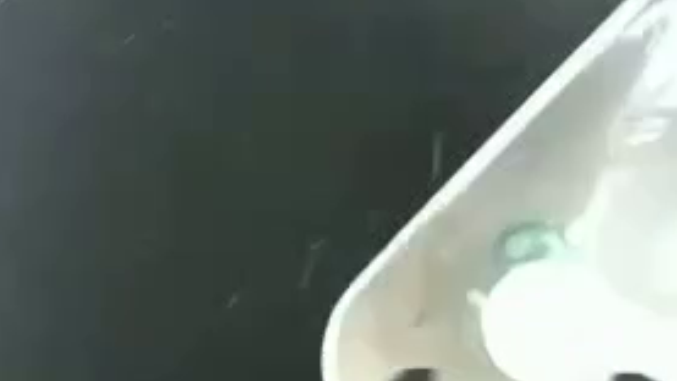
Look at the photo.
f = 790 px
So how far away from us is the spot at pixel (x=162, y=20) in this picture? 23.4 centimetres
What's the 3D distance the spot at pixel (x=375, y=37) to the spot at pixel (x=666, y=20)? 7.8 centimetres
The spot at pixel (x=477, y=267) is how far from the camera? 22.5 centimetres
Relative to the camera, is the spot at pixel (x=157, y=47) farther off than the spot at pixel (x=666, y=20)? yes
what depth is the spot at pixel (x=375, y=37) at 22.2 centimetres
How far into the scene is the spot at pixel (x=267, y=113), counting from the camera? 23.2 centimetres
